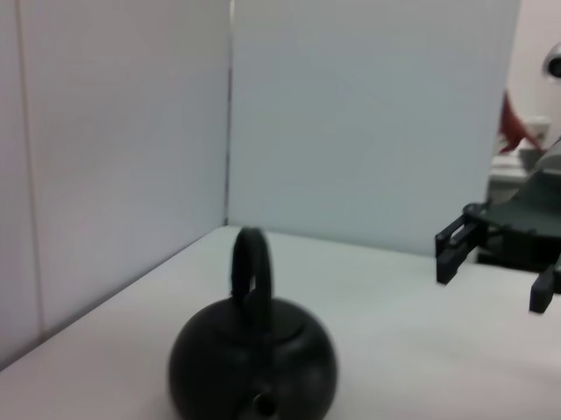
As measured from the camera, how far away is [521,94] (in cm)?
215.1

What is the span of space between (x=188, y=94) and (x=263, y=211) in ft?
0.793

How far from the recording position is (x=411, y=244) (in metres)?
0.820

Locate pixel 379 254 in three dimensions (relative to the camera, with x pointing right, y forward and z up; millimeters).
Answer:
(157, 806, -64)

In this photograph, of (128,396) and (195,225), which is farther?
(195,225)

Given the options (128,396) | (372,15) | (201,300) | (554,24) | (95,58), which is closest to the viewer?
(128,396)

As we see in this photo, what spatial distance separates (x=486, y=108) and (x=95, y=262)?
21.45 inches

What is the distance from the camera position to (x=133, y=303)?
62.2 centimetres

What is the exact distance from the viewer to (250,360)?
0.364 meters

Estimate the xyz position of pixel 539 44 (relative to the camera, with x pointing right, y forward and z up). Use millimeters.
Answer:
(1029, 2096, 655)

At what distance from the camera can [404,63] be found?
29.47 inches

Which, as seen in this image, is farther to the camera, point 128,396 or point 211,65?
point 211,65

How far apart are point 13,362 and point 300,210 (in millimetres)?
481

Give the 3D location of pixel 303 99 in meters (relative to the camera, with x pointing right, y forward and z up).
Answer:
(0.044, 0.809, 0.171)

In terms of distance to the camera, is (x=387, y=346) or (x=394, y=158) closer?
(x=387, y=346)

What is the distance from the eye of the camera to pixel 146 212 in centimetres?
68.2

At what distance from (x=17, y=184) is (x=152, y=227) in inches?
9.05

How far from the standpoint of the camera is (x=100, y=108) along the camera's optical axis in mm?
571

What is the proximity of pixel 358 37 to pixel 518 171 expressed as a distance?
1.158 m

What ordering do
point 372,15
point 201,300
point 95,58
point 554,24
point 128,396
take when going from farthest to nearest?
1. point 554,24
2. point 372,15
3. point 201,300
4. point 95,58
5. point 128,396

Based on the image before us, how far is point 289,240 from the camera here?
846 millimetres

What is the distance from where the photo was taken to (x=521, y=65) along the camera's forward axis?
2127mm

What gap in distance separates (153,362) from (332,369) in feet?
0.656
